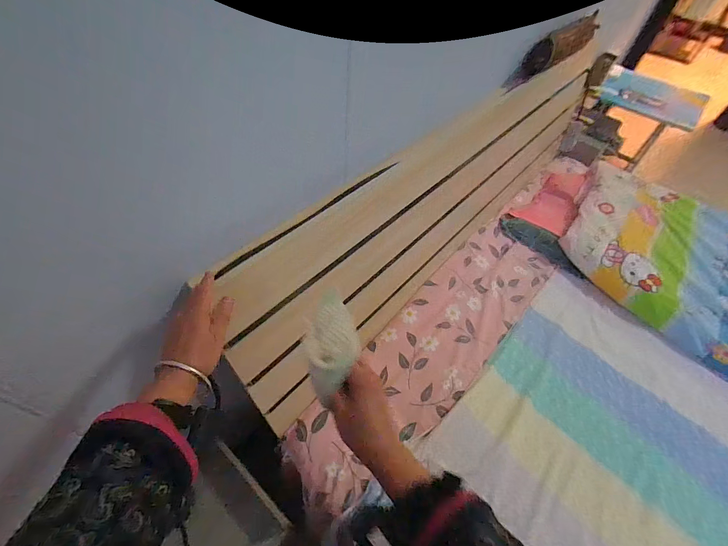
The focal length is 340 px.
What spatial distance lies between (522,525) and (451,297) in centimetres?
54.4

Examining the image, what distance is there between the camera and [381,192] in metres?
0.70

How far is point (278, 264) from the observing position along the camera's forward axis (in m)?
0.58

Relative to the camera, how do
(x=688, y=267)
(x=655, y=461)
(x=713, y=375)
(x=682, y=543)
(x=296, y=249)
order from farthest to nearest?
1. (x=688, y=267)
2. (x=713, y=375)
3. (x=655, y=461)
4. (x=682, y=543)
5. (x=296, y=249)

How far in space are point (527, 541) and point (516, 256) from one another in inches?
30.13

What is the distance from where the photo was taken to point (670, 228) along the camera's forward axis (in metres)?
1.19

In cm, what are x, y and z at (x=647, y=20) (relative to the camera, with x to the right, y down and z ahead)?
(151.8, -135.2, 183.6)

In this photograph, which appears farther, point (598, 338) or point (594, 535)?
point (598, 338)

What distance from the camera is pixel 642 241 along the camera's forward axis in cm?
109.6

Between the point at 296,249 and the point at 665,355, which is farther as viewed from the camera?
the point at 665,355

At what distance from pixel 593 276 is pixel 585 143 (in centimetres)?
85.6

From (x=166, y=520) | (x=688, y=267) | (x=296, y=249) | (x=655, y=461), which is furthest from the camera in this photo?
(x=688, y=267)

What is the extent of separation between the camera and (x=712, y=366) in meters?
0.92

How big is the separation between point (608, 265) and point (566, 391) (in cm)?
43.2

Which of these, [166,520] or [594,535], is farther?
[594,535]

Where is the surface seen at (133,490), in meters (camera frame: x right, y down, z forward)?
(-0.183, 0.173, 0.272)

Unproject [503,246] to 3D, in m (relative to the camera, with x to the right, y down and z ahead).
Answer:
(0.471, -0.089, 1.157)

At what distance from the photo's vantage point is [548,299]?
1051 millimetres

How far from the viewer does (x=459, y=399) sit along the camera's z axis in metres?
0.85

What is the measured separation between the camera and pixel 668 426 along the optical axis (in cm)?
84.5

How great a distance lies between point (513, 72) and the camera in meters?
0.98

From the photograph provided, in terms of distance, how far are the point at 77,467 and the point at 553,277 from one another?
1168mm

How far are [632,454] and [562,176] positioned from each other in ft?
3.13
